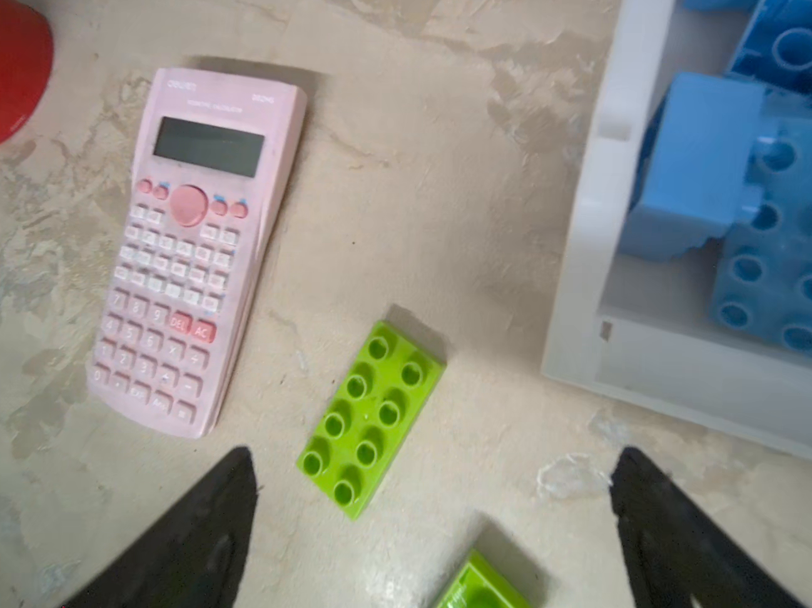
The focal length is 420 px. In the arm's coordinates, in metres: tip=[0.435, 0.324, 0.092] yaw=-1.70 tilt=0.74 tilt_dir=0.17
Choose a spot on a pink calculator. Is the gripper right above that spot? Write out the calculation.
Pink calculator: pixel (218, 137)
Where the gripper would land: (479, 429)
Gap right in the image ≈ -0.113 m
Gap up in the image ≈ 0.118 m
Image right, in the arm's axes = (cos(yaw), sin(yaw)) = (cos(-1.70), sin(-1.70)) = (-0.129, -0.992)
Image up, in the arm's axes = (-sin(yaw), cos(yaw)) = (0.992, -0.129)
Move = gap right · image right + gap up · image up = -0.113 · (-0.129, -0.992) + 0.118 · (0.992, -0.129) = (0.132, 0.097) m
Target = tip + move = (0.435, 0.324) + (0.132, 0.097) = (0.567, 0.421) m
Length of the move = √(0.132² + 0.097²) = 0.164 m
Lined up (within 0.02 m)? 0.164 ≥ 0.02, so no
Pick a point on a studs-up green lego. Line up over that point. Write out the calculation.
Studs-up green lego: pixel (393, 377)
Where the gripper would land: (479, 429)
Gap right in the image ≈ -0.032 m
Gap up in the image ≈ 0.019 m
Image right, in the arm's axes = (cos(yaw), sin(yaw)) = (cos(-1.70), sin(-1.70)) = (-0.129, -0.992)
Image up, in the arm's axes = (-sin(yaw), cos(yaw)) = (0.992, -0.129)
Move = gap right · image right + gap up · image up = -0.032 · (-0.129, -0.992) + 0.019 · (0.992, -0.129) = (0.023, 0.029) m
Target = tip + move = (0.435, 0.324) + (0.023, 0.029) = (0.458, 0.353) m
Length of the move = √(0.023² + 0.029²) = 0.037 m
Already lined up (within 0.02 m)? 0.037 ≥ 0.02, so no
